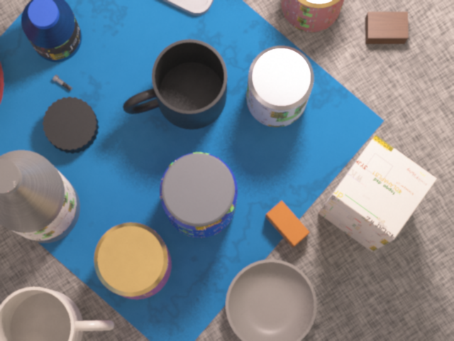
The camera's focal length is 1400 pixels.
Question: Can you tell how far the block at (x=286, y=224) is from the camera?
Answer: About 1.48 m.

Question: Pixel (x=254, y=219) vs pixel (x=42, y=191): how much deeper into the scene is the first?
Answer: Roughly 0.22 m.

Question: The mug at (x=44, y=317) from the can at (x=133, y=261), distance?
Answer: 0.16 m or so.

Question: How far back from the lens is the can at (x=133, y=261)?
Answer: 1.39 m.

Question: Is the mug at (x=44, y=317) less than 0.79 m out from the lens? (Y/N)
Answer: N

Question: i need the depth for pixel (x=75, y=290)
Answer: Roughly 1.50 m from the viewpoint.

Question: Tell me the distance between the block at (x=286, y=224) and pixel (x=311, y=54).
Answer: The distance is about 0.19 m.

